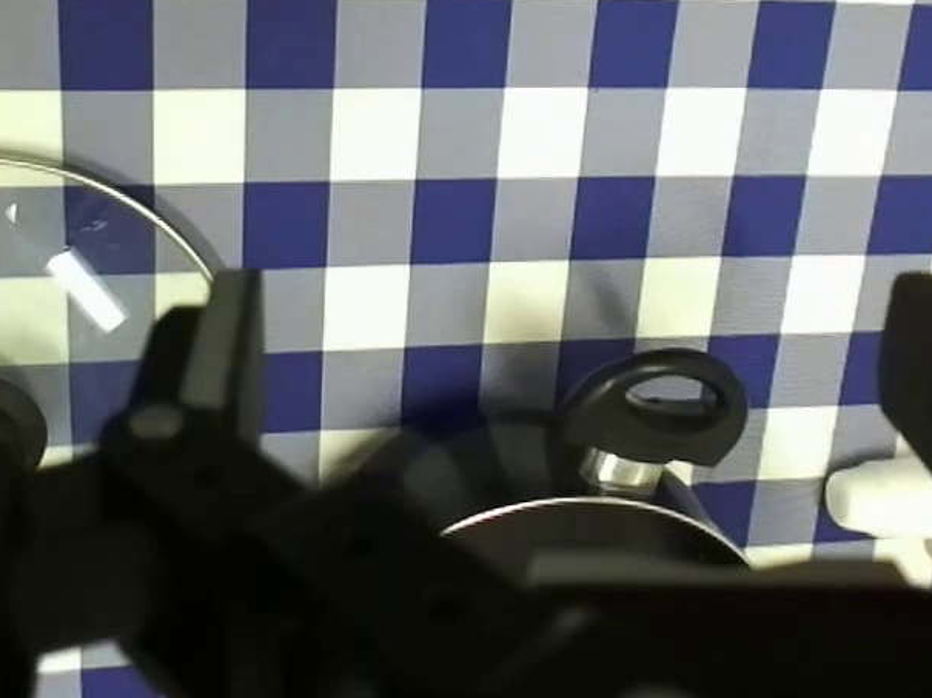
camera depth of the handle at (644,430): 0.47 m
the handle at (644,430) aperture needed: 0.07 m
